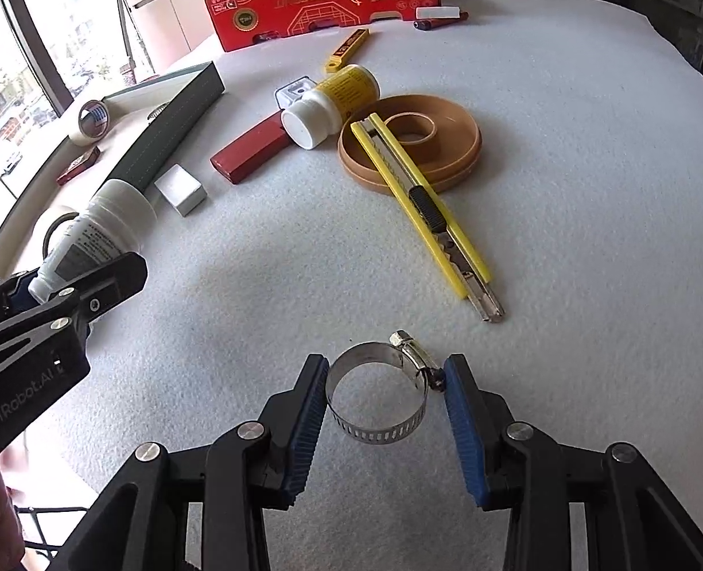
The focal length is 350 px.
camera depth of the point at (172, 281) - 0.184 metres
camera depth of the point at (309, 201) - 0.193 metres
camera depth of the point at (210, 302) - 0.171 metres
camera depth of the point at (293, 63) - 0.306 metres
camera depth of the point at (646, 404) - 0.103 metres
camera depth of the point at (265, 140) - 0.218 metres
